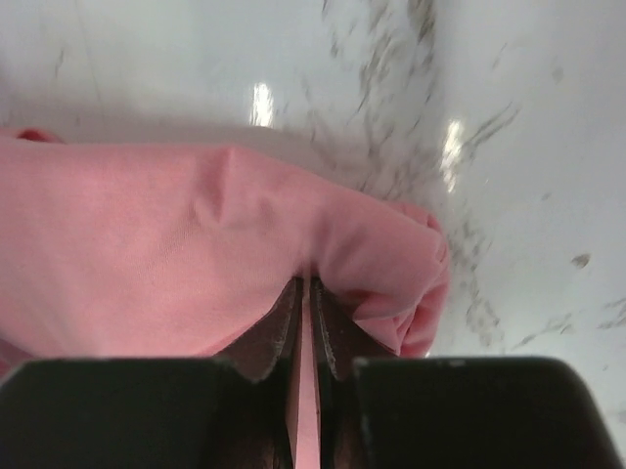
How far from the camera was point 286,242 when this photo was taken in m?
0.134

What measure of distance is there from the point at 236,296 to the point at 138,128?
0.237ft

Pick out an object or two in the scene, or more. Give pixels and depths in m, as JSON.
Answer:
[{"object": "cloth", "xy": [176, 264], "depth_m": 0.144}]

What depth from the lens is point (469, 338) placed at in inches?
5.97

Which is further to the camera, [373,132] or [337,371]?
[373,132]

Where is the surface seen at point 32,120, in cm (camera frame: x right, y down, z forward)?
(-10.9, -4.5, 14.8)

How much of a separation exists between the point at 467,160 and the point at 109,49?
126 millimetres

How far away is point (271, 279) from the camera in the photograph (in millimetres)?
141

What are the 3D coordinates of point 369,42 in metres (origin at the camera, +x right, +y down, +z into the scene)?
(0.017, -0.058, 0.113)

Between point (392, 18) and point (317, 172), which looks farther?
point (317, 172)

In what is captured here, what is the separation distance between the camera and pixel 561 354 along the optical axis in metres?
0.146

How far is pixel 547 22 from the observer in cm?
10.3

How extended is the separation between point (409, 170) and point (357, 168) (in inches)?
0.68

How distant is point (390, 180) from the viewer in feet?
0.427

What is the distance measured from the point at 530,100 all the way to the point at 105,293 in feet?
0.546

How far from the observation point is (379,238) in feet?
0.400

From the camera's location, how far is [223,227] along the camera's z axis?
0.135 metres
